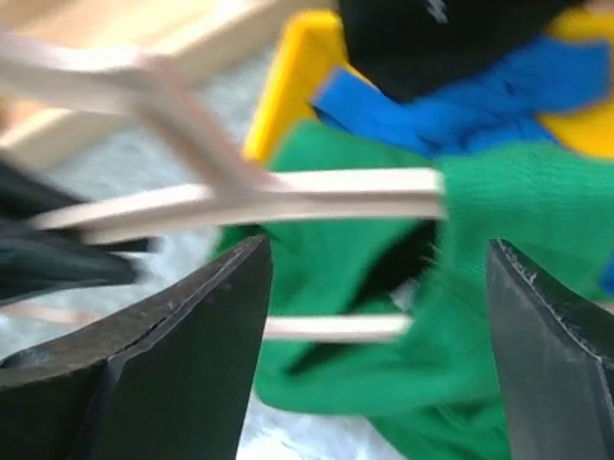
1. Which side of centre would the blue garment at [483, 111] appear on in a copy of this photo wrongly mirrored left-to-right twice, left or right?
Options: left | right
right
2. Pushing the blue garment at [483, 111] from its left side in the image, would it travel toward the middle or the edge of the photo?
Options: the edge | the middle
the edge
